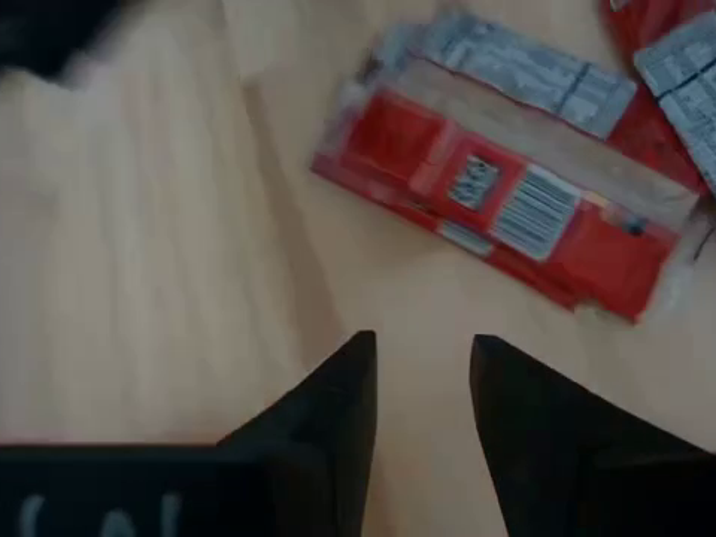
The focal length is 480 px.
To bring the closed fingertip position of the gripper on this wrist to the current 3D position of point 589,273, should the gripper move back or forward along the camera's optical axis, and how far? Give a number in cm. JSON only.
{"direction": "forward", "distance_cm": 8.7}

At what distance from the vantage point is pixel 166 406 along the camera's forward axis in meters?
0.267

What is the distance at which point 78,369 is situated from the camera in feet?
0.956

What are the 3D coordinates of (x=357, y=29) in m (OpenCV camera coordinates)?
(0.000, -0.135, 0.273)

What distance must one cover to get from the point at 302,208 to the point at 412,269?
0.232 ft

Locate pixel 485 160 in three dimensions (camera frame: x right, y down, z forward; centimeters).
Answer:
(5.8, -4.9, 21.7)

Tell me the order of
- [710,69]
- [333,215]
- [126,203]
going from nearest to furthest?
[710,69] < [333,215] < [126,203]

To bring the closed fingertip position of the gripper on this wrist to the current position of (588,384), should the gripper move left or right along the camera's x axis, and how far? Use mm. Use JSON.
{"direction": "right", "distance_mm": 83}

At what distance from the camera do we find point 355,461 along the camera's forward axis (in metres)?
0.074

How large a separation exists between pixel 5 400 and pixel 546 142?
343mm

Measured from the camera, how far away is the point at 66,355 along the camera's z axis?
29.6 cm

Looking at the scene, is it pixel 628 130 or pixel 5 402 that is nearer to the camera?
pixel 628 130

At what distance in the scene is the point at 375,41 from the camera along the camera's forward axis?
0.267 meters

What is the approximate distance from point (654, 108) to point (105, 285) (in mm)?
308

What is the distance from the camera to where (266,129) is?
280 mm

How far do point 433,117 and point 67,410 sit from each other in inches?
10.34

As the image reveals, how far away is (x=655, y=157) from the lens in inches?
7.82

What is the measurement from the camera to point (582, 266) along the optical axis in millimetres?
197

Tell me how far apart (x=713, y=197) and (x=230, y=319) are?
0.239 m

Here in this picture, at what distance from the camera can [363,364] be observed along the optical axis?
0.283ft

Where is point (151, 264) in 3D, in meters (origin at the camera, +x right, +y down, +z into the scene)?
(-0.120, -0.002, 0.289)

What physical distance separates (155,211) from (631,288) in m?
0.258

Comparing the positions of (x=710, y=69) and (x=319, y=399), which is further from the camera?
(x=710, y=69)

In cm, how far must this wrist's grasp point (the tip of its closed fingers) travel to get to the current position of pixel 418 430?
12.6

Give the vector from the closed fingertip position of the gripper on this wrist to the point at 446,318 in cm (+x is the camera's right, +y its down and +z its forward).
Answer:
(2.5, 0.4, 11.8)

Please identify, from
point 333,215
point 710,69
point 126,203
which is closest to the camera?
point 710,69

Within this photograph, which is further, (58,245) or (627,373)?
(58,245)
